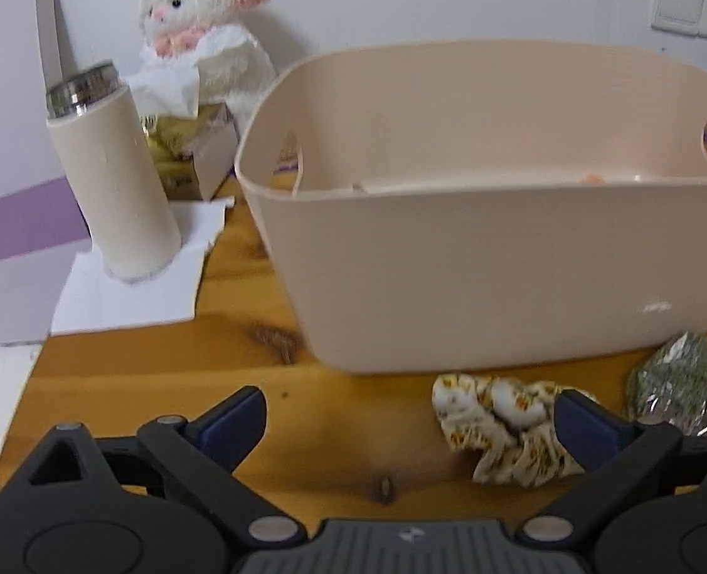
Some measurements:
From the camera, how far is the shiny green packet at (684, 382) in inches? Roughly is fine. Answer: The shiny green packet at (684, 382) has a depth from the camera of 7 inches.
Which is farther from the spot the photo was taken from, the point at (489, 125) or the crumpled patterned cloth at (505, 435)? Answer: Between the point at (489, 125) and the crumpled patterned cloth at (505, 435), the object deeper in the scene is the point at (489, 125).
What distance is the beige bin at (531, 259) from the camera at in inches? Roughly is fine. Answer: The beige bin at (531, 259) is at a depth of 6 inches.
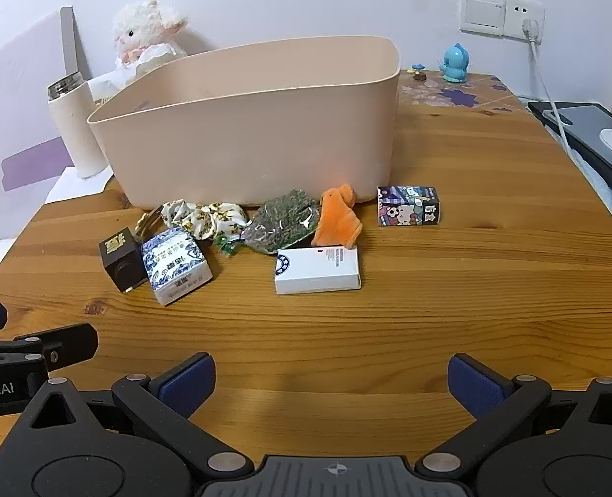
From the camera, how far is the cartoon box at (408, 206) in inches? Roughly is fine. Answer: The cartoon box at (408, 206) has a depth from the camera of 11 inches.
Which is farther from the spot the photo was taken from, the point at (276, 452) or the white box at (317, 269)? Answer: Between the point at (276, 452) and the white box at (317, 269), the object deeper in the scene is the white box at (317, 269).
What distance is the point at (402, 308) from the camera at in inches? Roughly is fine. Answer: The point at (402, 308) is at a depth of 9 inches.
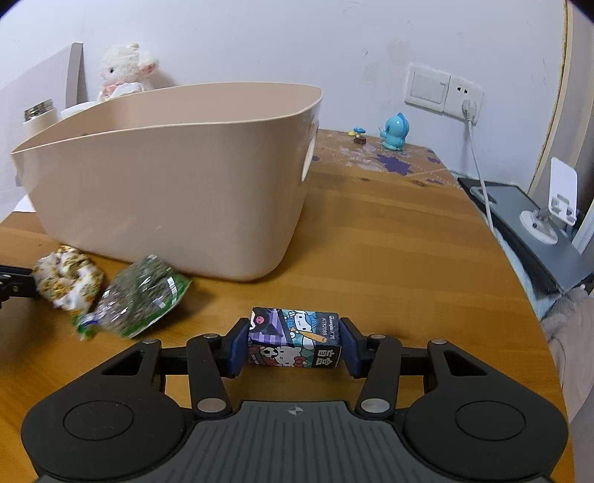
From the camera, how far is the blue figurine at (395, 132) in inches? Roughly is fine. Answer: The blue figurine at (395, 132) has a depth from the camera of 17 inches.
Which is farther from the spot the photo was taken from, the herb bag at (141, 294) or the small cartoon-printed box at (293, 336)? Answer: Between the herb bag at (141, 294) and the small cartoon-printed box at (293, 336), the object deeper in the scene is the herb bag.
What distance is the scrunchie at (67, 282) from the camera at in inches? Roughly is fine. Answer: The scrunchie at (67, 282) is at a depth of 6 inches.
